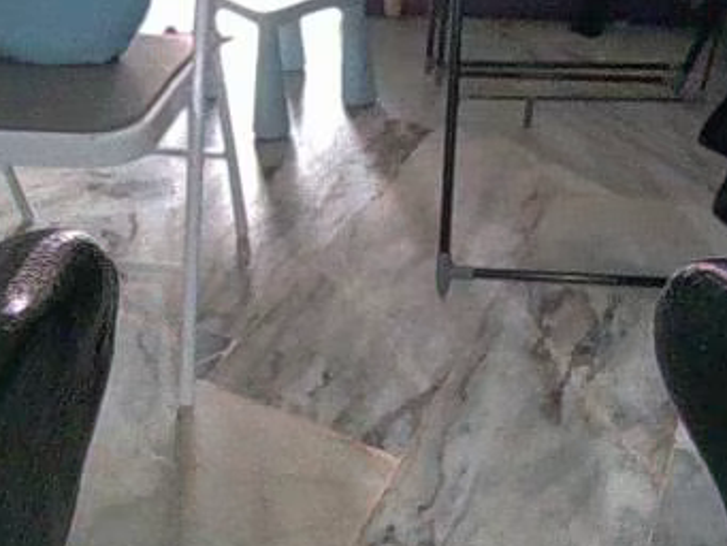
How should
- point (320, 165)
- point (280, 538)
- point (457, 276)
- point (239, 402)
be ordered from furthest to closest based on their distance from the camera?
point (320, 165)
point (457, 276)
point (239, 402)
point (280, 538)

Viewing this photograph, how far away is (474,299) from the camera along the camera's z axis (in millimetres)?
1342

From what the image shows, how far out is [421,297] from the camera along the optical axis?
134.9 cm

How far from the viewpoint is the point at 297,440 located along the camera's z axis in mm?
1123

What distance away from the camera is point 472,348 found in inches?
49.62

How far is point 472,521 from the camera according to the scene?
1028mm

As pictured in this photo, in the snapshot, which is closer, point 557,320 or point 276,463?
point 276,463

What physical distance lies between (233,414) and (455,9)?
668mm

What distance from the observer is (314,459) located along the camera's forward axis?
1101 mm

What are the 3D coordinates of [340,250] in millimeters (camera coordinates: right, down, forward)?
(-39, -38, 1451)

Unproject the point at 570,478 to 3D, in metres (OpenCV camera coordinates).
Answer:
(0.252, 0.250, 1.078)

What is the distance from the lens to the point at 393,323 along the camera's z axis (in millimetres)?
1305

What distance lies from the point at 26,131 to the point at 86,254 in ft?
3.065

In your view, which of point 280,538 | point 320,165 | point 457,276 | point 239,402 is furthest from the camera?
point 320,165

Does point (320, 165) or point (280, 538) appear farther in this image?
point (320, 165)

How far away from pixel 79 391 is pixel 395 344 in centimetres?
118.6

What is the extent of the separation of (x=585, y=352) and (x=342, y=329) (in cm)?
35.1

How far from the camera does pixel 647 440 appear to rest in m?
1.121

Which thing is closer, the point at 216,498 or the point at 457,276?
the point at 216,498

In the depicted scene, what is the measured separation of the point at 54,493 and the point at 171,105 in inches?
39.43

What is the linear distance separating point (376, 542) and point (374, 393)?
9.19 inches

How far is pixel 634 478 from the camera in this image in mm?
1077

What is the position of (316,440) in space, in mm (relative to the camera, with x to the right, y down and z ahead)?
(-60, 214, 1123)
